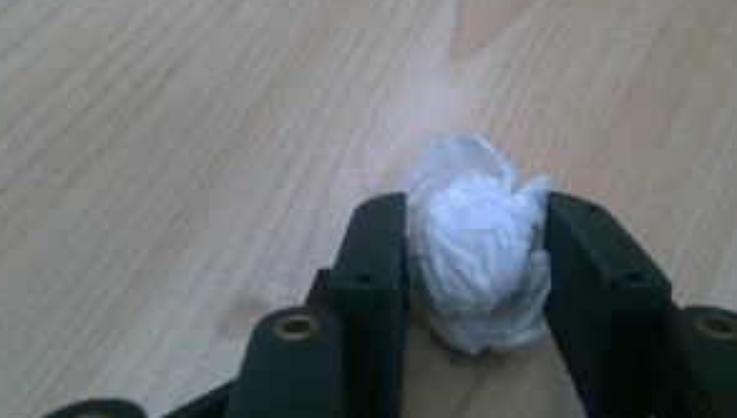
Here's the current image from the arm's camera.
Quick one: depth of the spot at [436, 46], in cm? 14.2
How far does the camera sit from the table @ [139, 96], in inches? 5.4
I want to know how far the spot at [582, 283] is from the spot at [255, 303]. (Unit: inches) 2.7
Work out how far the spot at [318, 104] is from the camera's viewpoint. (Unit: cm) 13.6
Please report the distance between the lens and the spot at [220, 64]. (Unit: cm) 14.1
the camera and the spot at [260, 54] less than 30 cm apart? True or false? true
